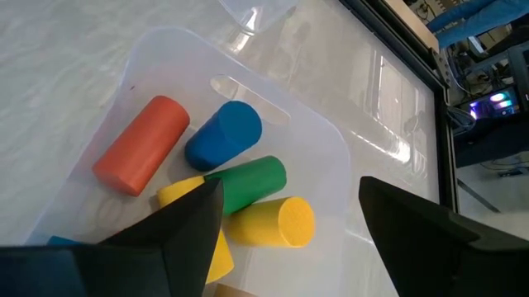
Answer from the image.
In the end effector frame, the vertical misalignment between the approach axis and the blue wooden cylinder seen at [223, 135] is one centimetre up.
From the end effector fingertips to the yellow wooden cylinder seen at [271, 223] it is five centimetres.
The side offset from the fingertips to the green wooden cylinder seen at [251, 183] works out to two centimetres to the left.
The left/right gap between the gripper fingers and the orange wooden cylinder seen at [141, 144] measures eight centimetres to the left.
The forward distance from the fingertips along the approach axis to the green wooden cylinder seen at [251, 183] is seven centimetres.
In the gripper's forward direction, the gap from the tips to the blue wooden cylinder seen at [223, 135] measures five centimetres.
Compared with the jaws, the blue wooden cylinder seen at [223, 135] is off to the left.
